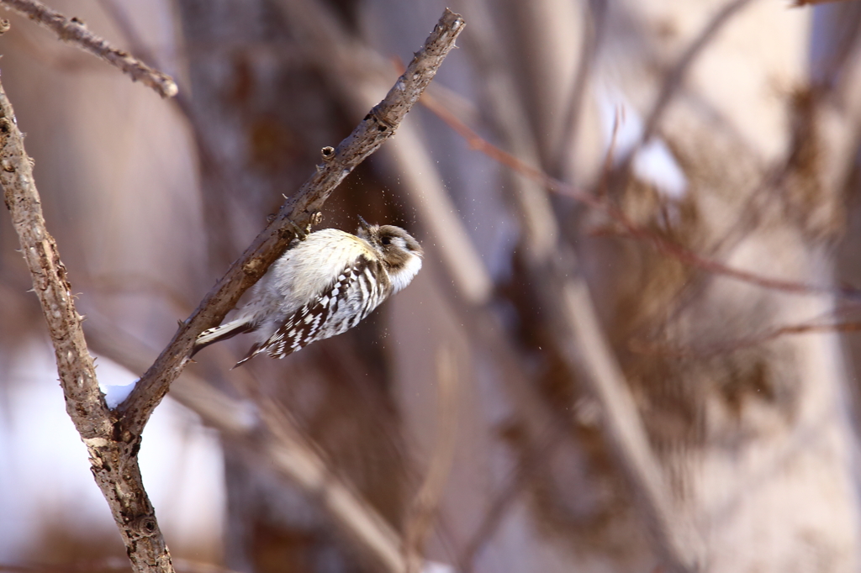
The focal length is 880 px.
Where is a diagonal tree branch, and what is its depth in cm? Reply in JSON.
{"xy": [292, 218], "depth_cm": 45.6}
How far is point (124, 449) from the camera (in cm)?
46.6
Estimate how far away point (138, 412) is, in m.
0.46
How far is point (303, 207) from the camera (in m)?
0.45
